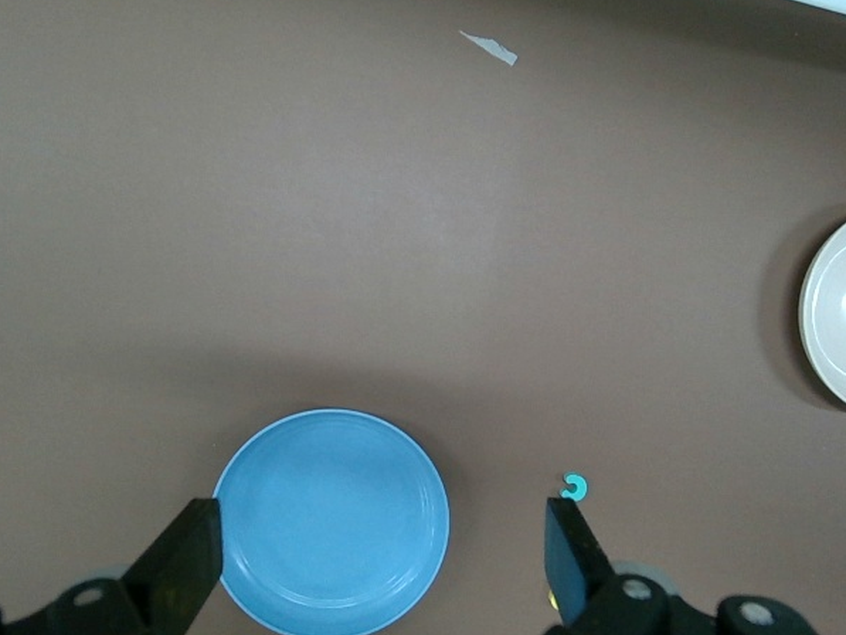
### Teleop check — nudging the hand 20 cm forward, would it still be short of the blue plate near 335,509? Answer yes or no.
yes

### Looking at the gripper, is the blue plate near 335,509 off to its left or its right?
To grasp the blue plate near 335,509, the jaws have to slide left.

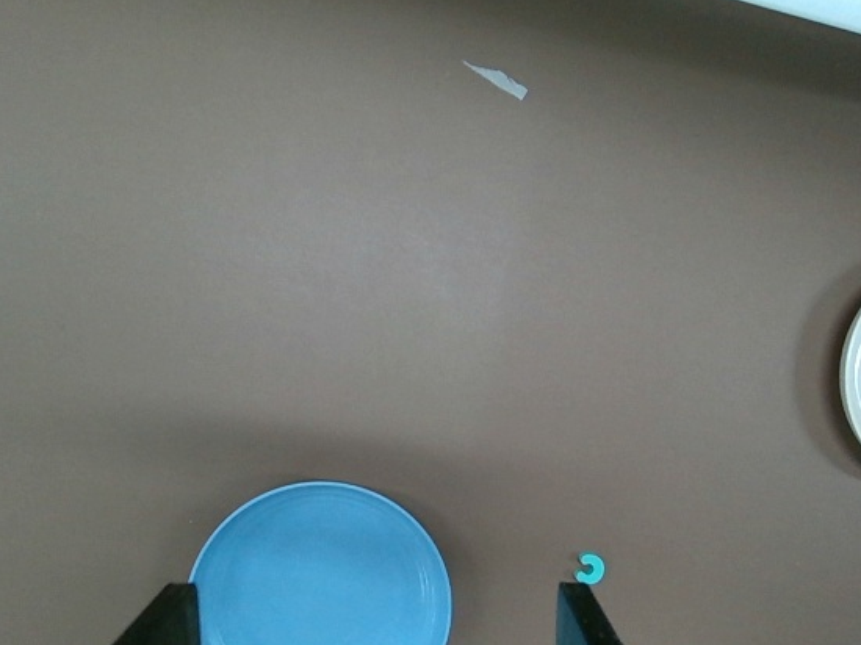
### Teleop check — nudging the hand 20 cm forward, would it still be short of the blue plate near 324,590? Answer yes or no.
yes

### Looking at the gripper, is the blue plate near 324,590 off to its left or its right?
To grasp the blue plate near 324,590, the jaws have to slide left.

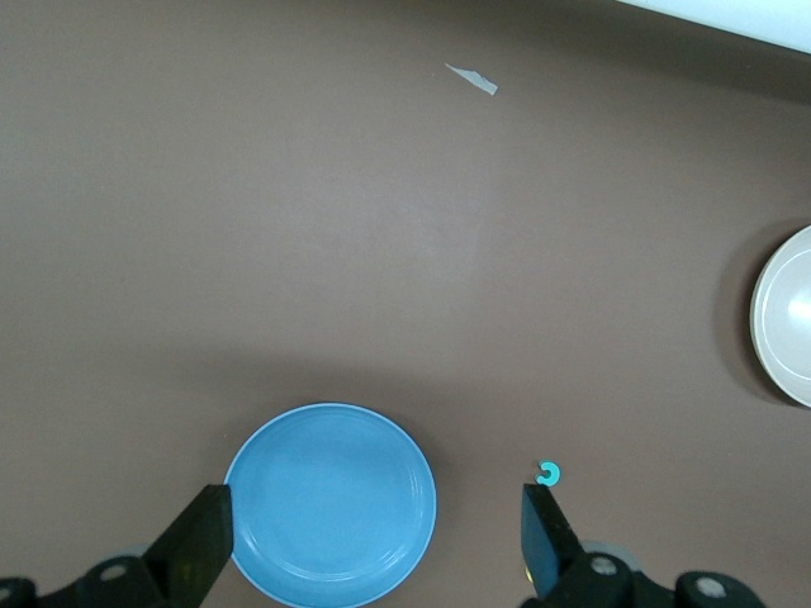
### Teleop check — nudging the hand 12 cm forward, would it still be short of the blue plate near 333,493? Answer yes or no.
yes

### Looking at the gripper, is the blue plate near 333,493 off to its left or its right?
To grasp the blue plate near 333,493, the jaws have to slide left.

